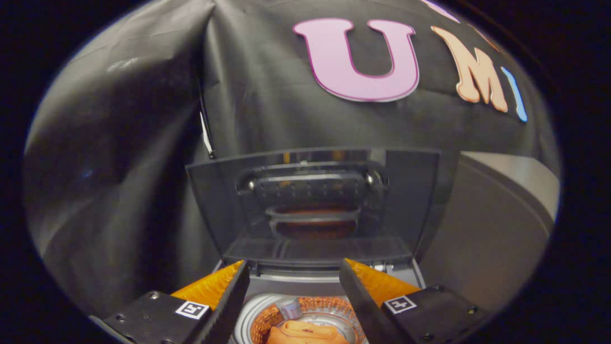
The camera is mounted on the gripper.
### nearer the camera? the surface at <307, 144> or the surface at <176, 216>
the surface at <176, 216>

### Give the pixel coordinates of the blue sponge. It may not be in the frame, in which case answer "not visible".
not visible

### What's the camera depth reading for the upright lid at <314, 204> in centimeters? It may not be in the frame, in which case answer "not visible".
25.1 centimetres

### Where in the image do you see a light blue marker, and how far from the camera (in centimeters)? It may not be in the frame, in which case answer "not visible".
not visible

